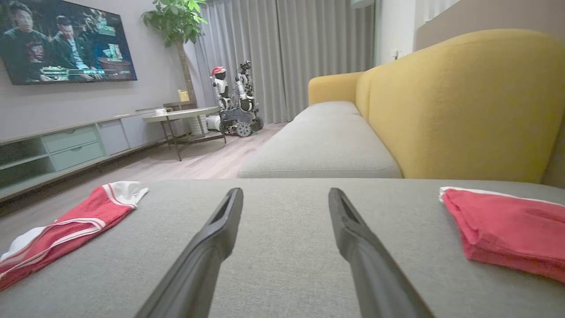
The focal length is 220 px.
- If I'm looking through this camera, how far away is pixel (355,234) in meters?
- 0.079 m.
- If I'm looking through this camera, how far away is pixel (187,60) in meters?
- 3.401 m.
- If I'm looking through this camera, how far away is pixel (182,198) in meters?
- 0.496 m.
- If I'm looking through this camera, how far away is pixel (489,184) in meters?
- 0.441 m.
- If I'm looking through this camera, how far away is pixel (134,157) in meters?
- 2.558 m.
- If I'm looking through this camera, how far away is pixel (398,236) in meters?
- 0.297 m.
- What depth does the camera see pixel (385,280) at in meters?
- 0.061 m.
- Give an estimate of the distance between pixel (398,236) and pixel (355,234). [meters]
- 0.262 m.
